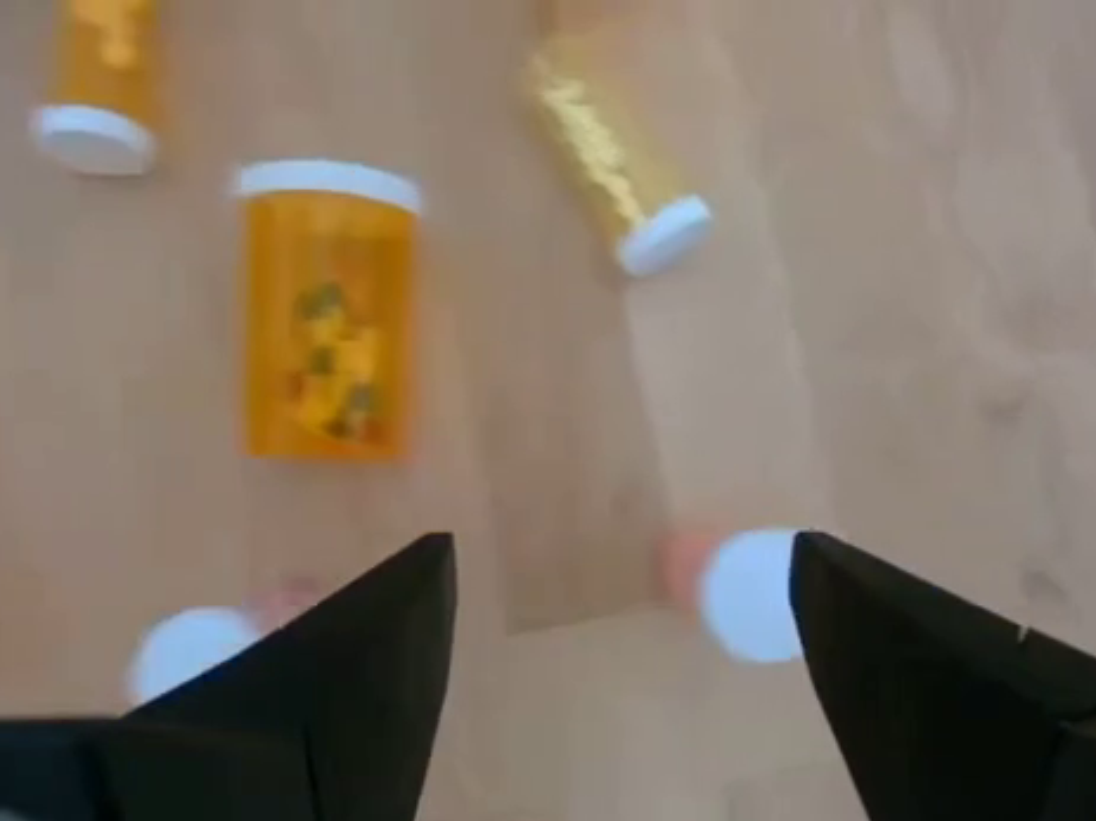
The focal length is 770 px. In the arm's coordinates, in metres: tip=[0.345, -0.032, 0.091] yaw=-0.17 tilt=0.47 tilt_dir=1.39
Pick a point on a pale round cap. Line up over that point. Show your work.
Pale round cap: pixel (746, 578)
Going straight down, the gripper lands at: (584, 539)
Offset right in the picture ~ 0.028 m
Offset up in the picture ~ -0.005 m
Picture right, in the arm's axes = (cos(yaw), sin(yaw)) = (cos(-0.17), sin(-0.17)) = (0.986, -0.169)
Picture up, in the arm's axes = (-sin(yaw), cos(yaw)) = (0.169, 0.986)
Move = offset right * picture right + offset up * picture up = 0.028 * (0.986, -0.169) + (-0.005) * (0.169, 0.986) = (0.027, -0.010) m
Goal = tip + move = (0.345, -0.032) + (0.027, -0.010) = (0.372, -0.042) m
Distance to move = sqrt(0.027**2 + (-0.010)**2) = 0.029 m
Lined up before moving (within 0.02 m)? 0.029 >= 0.02, so no
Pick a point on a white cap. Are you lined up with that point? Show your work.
White cap: pixel (95, 140)
Going straight down, the gripper lands at: (584, 539)
Offset right in the picture ~ -0.126 m
Offset up in the picture ~ 0.101 m
Picture right, in the arm's axes = (cos(yaw), sin(yaw)) = (cos(-0.17), sin(-0.17)) = (0.986, -0.169)
Picture up, in the arm's axes = (-sin(yaw), cos(yaw)) = (0.169, 0.986)
Move = offset right * picture right + offset up * picture up = -0.126 * (0.986, -0.169) + 0.101 * (0.169, 0.986) = (-0.107, 0.121) m
Goal = tip + move = (0.345, -0.032) + (-0.107, 0.121) = (0.238, 0.089) m
Distance to move = sqrt((-0.107)**2 + 0.121**2) = 0.162 m
Lined up (within 0.02 m)? 0.162 >= 0.02, so no
